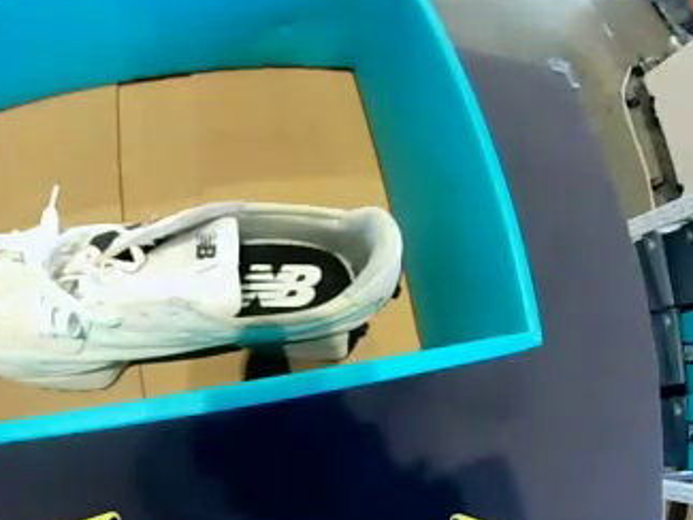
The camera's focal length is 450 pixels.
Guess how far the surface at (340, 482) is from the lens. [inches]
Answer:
11.8
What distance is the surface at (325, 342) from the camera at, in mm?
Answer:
302
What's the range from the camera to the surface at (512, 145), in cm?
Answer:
44.2
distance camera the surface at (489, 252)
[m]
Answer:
0.250
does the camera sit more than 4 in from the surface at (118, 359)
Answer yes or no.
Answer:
yes
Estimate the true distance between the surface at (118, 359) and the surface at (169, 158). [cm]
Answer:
17.8
